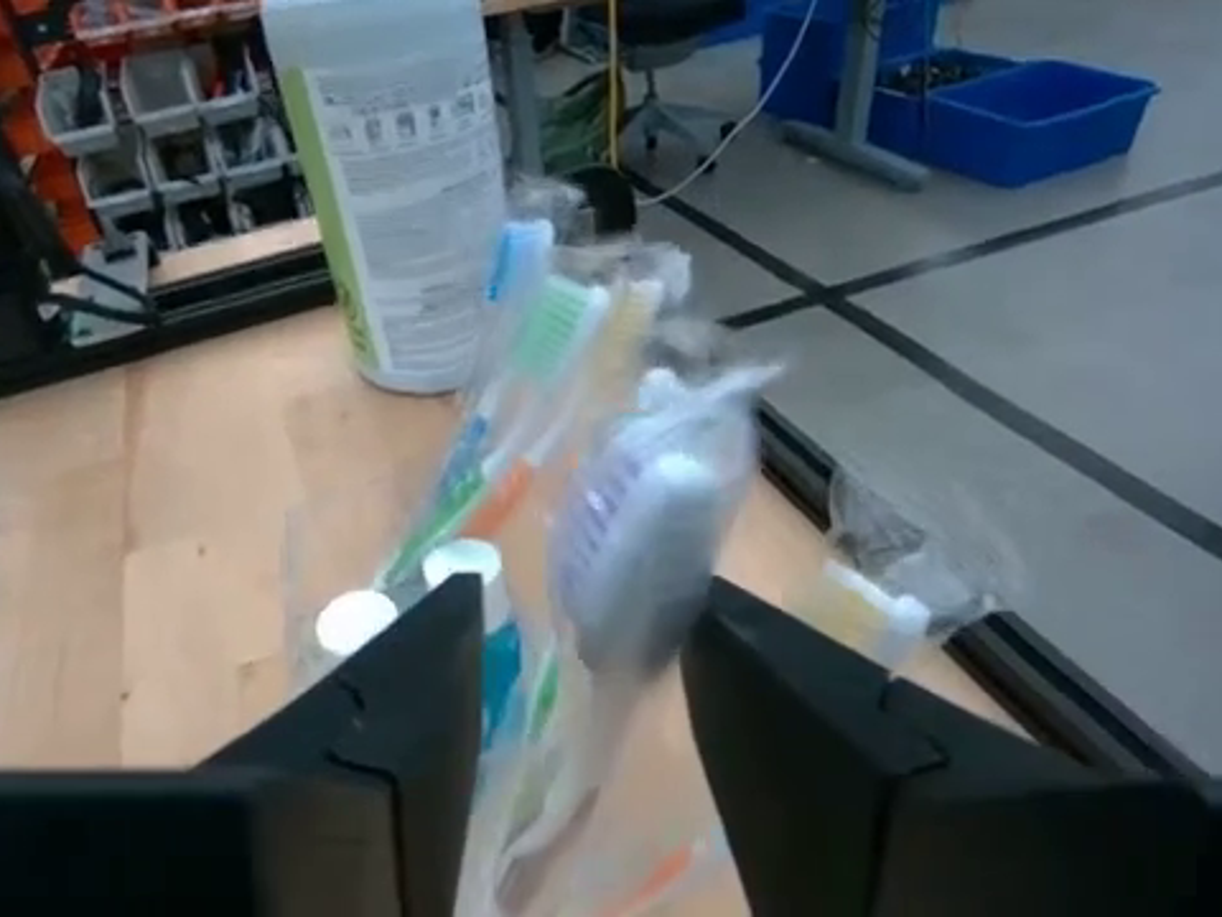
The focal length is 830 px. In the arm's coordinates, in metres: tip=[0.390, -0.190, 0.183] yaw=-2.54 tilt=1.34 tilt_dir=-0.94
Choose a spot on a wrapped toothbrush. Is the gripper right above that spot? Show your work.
Wrapped toothbrush: pixel (637, 533)
Spot straight below the gripper: (578, 602)
Offset right in the image ≈ 0.007 m
Offset up in the image ≈ -0.007 m (as if seen from straight overhead; perspective puts the point's pixel above the landing spot)
Image right, in the arm's axes = (cos(yaw), sin(yaw)) = (cos(-2.54), sin(-2.54)) = (-0.824, -0.566)
Image up, in the arm's axes = (-sin(yaw), cos(yaw)) = (0.566, -0.824)
Move = offset right · image right + offset up · image up = 0.007 · (-0.824, -0.566) + (-0.007) · (0.566, -0.824) = (-0.010, 0.002) m
Target = tip + move = (0.390, -0.190) + (-0.010, 0.002) = (0.380, -0.188) m
Distance to move = √((-0.010)² + 0.002²) = 0.010 m
Lined up (within 0.02 m)? 0.010 < 0.02, so yes
